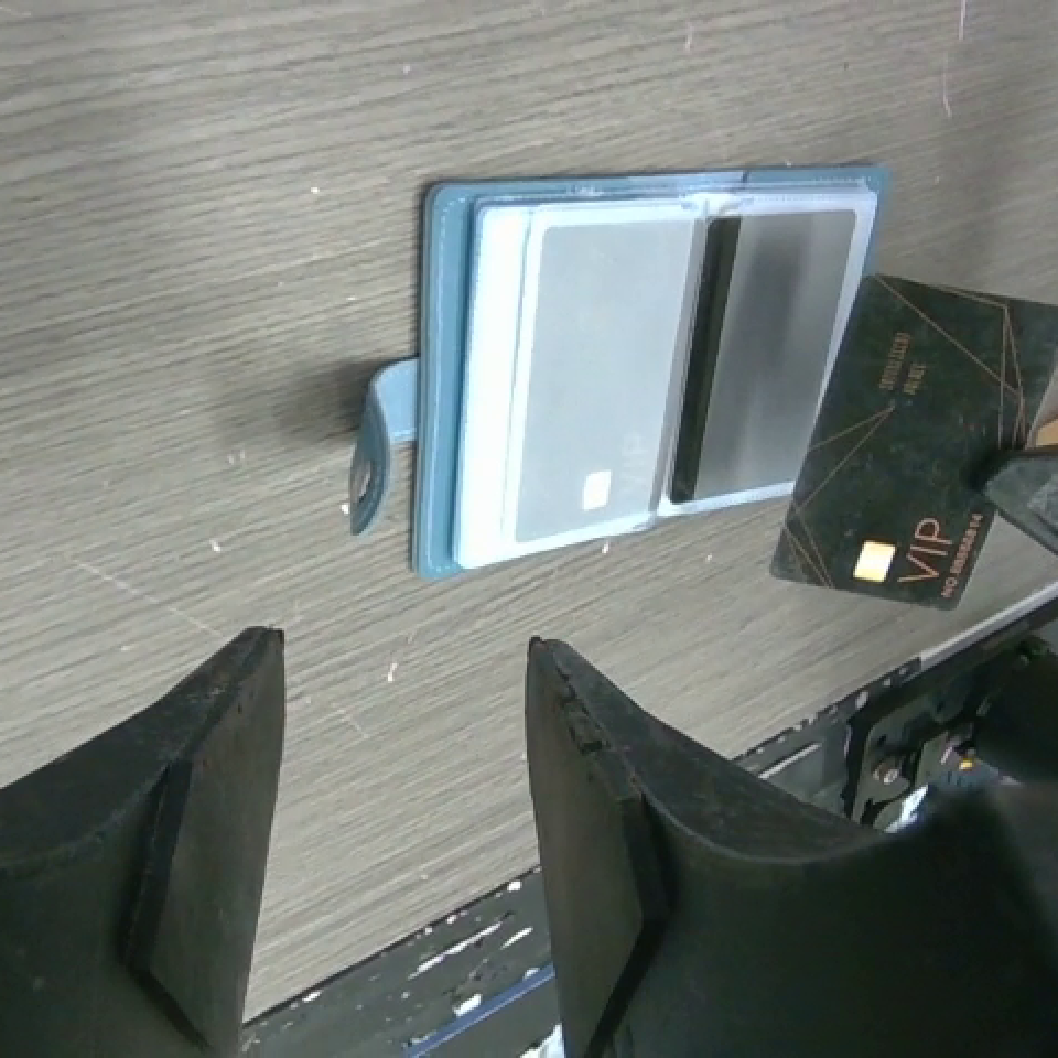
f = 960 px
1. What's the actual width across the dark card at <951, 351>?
Roughly 0.045 m.
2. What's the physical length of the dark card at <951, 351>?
Roughly 0.083 m.
